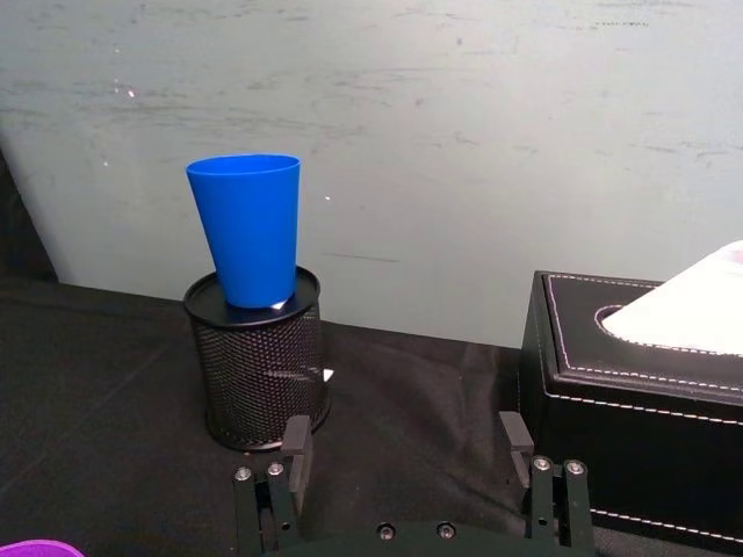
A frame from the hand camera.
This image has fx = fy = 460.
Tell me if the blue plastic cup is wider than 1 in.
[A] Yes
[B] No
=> [A] Yes
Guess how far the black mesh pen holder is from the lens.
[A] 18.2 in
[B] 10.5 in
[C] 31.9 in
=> [B] 10.5 in
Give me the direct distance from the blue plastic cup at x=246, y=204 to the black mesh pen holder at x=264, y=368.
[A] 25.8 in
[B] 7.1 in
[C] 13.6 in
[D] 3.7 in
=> [D] 3.7 in
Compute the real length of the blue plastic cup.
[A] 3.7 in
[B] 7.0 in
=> [A] 3.7 in
